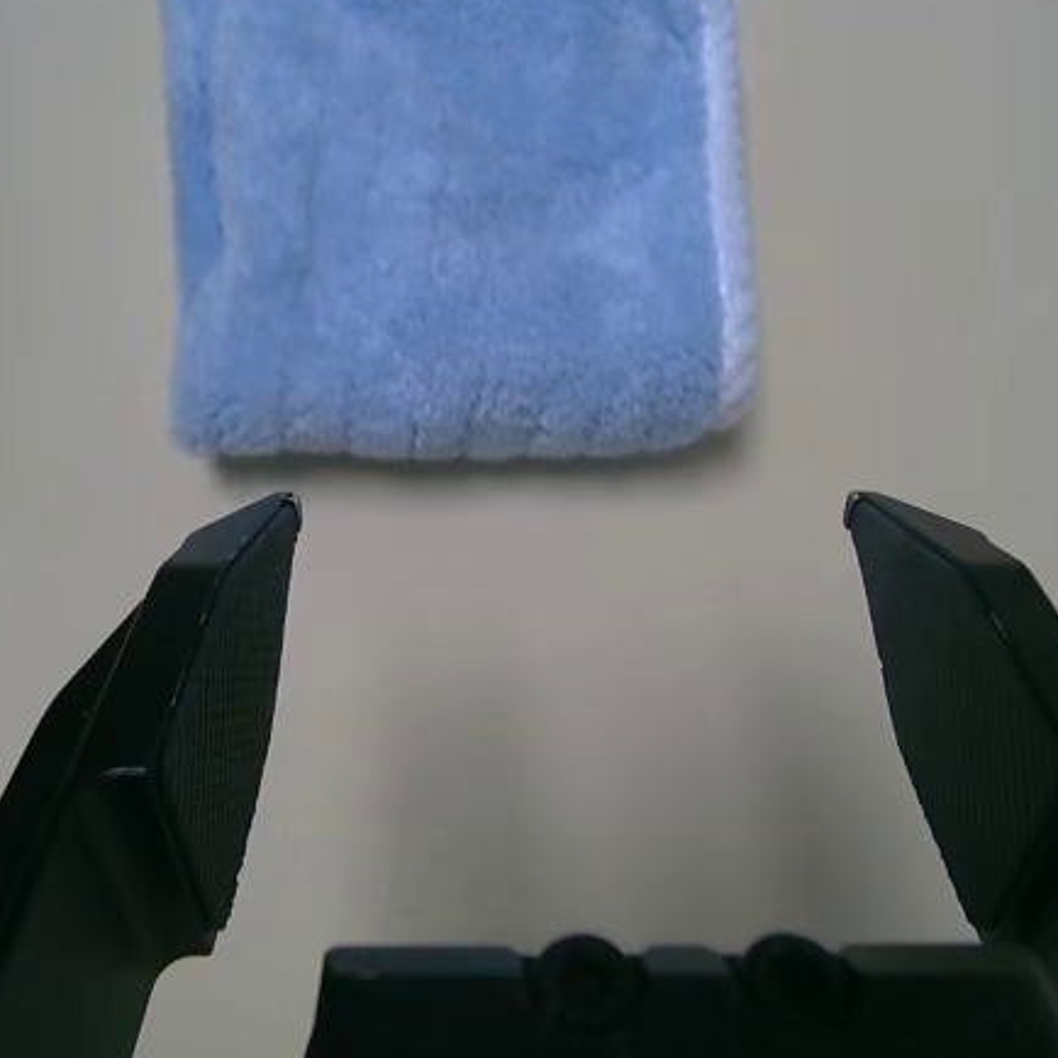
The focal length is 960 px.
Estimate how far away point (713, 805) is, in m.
0.209
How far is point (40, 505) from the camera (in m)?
0.212
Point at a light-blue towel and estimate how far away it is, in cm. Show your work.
Pixel: (454, 101)
Edges: (174, 175), (742, 167)
Apparent size = sqrt((742 - 174)**2 + (175 - 167)**2) = 568 px
Real size ~ 12.9 cm
Distance = focal length * real size / apparent size = 960 * 12.9 / 568 = 21.8 cm
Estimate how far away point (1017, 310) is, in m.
0.223
